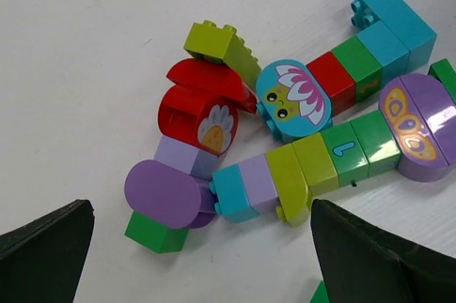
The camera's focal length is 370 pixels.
1. If the hand keeps moving straight where it points, how far until the fingertips are level with the green brick at (352, 53)?
(A) 13 centimeters
(B) 27 centimeters
A
2. how far in front of the tool tip is the yellow-green brick at (318, 169), along the approach
(A) 3 centimeters
(B) 6 centimeters
B
3. Should you shift left or right to be lined up with the yellow-green brick at (318, 169)?
(A) right
(B) left
A
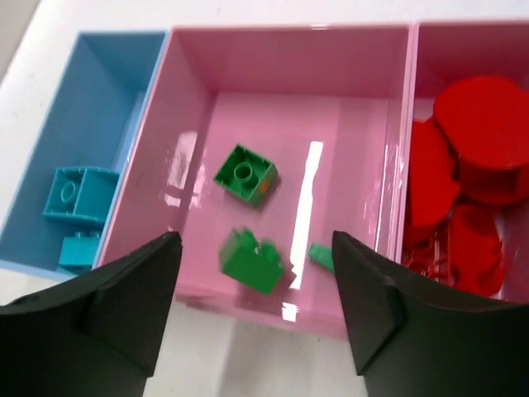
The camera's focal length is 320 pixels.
4. If the hand keeps moving straight where it points, how far until the fingertips are level with the green brick at (246, 174)?
(A) 8 centimeters
(B) 11 centimeters
A
5. how far in front of the tool tip is the blue plastic bin at (91, 126), along the approach
(A) 5 centimeters
(B) 9 centimeters
(C) 6 centimeters
(D) 13 centimeters
D
6. Should you shift left or right to be lined up with the blue plastic bin at (91, 126)?
(A) left
(B) right
A
